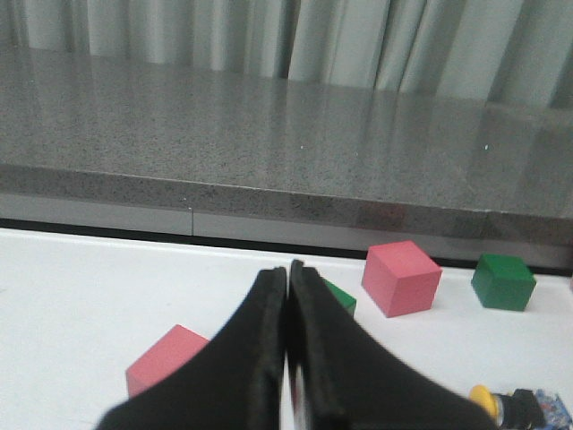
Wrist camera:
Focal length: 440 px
For the pink cube near (x=400, y=278), the width is 9.5 centimeters.
Relative to the camera, the green cube near (x=502, y=281) sits at a depth of 51.5 centimeters.
A straight line from the pink cube near (x=400, y=278) to the green cube near (x=502, y=281) would be 13.4 centimeters long.
